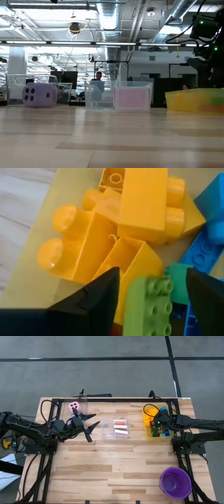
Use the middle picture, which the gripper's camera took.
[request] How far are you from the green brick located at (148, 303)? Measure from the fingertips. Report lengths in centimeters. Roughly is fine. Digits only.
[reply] 3
